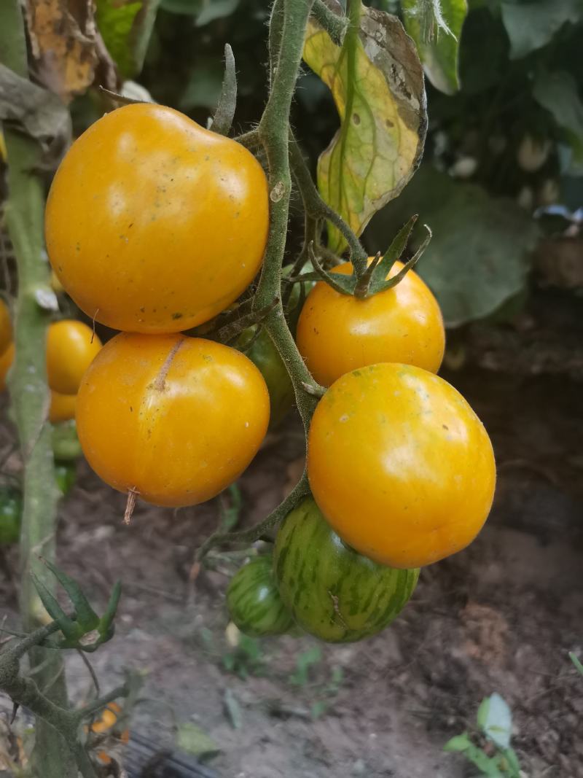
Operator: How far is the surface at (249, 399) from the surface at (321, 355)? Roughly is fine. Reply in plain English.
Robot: Roughly 31 mm.
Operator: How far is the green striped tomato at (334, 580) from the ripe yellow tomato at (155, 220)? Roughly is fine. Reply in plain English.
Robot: Roughly 120 mm.
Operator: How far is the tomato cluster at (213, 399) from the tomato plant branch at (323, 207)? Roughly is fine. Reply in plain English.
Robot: Roughly 74 mm.
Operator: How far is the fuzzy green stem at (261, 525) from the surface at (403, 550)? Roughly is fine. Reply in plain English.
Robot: Roughly 79 mm.
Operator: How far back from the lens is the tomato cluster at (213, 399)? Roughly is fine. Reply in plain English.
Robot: About 263 mm.
